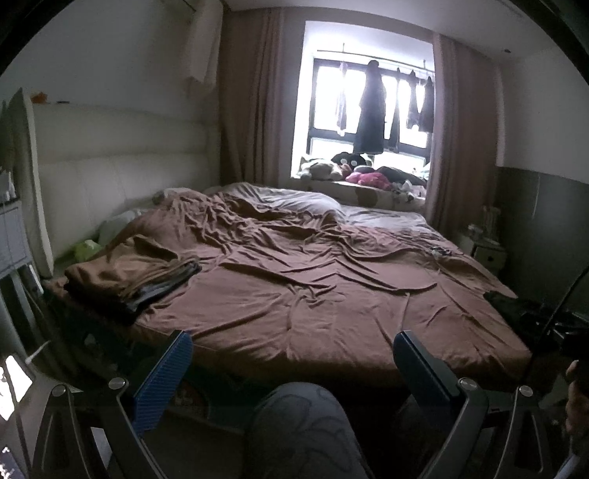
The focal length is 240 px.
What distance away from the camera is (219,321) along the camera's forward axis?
0.471 metres

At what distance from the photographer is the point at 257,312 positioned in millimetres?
514

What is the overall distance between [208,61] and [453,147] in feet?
6.659

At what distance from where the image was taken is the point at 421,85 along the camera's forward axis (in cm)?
187.1

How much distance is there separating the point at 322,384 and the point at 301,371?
47mm

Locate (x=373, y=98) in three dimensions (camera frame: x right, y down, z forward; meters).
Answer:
(0.781, -1.409, 2.022)

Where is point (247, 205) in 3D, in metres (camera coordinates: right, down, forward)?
(-0.262, -0.194, 1.325)

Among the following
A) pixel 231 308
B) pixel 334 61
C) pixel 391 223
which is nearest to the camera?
pixel 231 308

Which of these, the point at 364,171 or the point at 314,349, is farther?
the point at 364,171

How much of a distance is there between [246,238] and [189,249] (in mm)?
246

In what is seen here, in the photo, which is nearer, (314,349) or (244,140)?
(314,349)

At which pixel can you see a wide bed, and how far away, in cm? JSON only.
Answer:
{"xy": [328, 303], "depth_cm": 59.6}

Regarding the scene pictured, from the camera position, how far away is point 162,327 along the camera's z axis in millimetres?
423

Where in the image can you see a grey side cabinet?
[2, 240]

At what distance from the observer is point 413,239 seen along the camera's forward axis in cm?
117.0

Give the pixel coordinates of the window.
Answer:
(329, 93)

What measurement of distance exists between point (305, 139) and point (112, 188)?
1.962 m

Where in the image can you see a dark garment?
(525,306)

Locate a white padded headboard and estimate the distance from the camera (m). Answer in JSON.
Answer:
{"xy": [112, 173], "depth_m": 0.841}

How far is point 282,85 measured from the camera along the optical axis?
1.750 m

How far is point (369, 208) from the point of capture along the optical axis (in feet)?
6.091

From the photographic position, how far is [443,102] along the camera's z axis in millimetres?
1519
